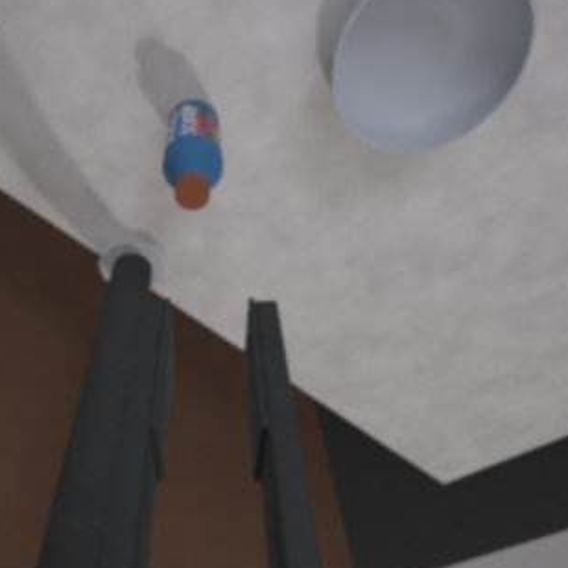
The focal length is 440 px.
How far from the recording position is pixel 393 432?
96.2cm

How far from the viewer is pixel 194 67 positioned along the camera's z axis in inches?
16.57

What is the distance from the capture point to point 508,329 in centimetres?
78.6

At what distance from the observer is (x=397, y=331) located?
0.753m

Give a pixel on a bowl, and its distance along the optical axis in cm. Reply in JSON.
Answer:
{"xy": [434, 50], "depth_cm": 45.3}

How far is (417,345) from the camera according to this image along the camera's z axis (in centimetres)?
78.5

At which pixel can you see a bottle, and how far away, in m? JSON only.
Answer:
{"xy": [192, 153], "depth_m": 0.360}

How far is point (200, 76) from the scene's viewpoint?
1.405 feet

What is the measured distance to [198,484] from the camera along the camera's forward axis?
0.895 metres

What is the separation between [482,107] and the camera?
0.470 m
